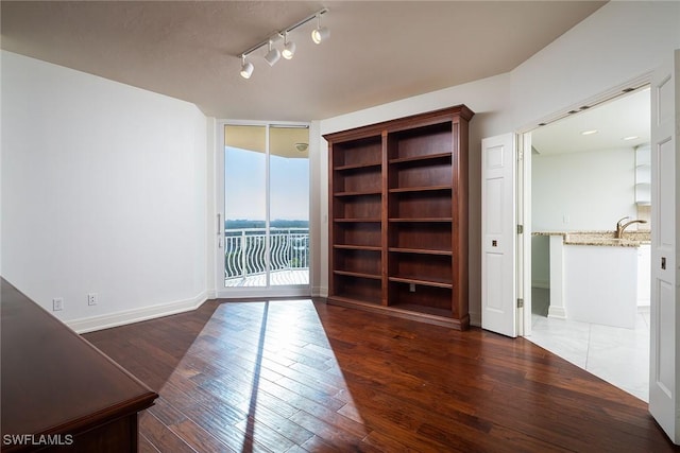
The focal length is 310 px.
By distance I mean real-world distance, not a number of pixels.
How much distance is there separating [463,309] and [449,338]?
48 cm

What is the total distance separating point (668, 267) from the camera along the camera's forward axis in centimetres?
168

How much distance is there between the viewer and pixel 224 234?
471 cm

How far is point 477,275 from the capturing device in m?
3.52

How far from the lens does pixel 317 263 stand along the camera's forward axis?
4.85 m

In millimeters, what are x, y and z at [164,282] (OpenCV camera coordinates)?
(-2165, 693, 3879)

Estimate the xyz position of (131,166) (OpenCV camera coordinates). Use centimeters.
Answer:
(-239, -69, 361)

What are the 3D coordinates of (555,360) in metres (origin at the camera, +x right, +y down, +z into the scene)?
(1.79, 1.11, 2.61)

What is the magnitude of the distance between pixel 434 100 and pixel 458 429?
3.34 meters

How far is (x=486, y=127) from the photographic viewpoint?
11.3ft

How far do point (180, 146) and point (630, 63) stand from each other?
442 cm

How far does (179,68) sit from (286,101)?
1.26 metres

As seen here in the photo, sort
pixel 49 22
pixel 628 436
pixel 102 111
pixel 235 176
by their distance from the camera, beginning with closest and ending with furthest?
pixel 628 436 → pixel 49 22 → pixel 102 111 → pixel 235 176

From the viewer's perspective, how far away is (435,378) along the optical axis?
90.2 inches

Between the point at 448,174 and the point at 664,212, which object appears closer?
the point at 664,212

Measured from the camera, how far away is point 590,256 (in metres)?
3.61

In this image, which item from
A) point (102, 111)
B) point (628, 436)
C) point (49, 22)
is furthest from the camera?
point (102, 111)

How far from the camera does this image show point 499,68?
316 cm

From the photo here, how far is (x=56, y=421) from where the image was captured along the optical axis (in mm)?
543

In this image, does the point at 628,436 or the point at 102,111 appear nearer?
the point at 628,436

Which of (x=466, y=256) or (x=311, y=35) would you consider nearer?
(x=311, y=35)

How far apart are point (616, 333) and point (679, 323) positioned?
206cm

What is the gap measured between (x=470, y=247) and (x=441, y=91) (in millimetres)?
1850
